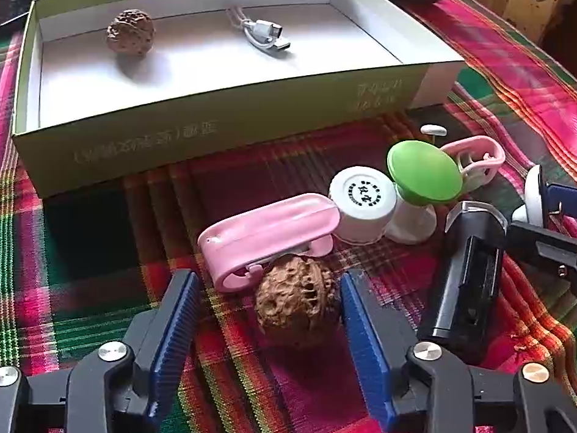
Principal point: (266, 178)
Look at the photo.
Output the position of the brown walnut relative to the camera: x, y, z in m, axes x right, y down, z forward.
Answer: (0.008, 0.036, 0.106)
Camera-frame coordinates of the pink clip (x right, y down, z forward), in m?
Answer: (0.000, 0.015, 0.123)
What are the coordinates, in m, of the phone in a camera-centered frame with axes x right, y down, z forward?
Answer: (-0.217, -0.153, 0.242)
